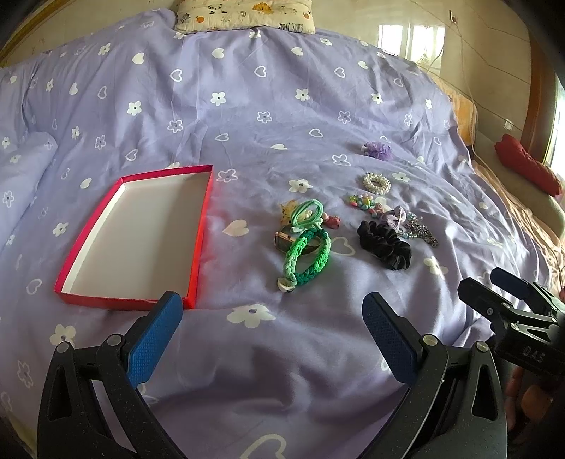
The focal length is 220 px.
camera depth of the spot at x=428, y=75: 53.5cm
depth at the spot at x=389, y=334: 7.6cm
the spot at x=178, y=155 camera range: 46.0cm
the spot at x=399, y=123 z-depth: 56.7cm
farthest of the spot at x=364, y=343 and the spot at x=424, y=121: the spot at x=424, y=121
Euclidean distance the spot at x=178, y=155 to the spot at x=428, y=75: 97.3cm
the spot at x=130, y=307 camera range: 18.8cm
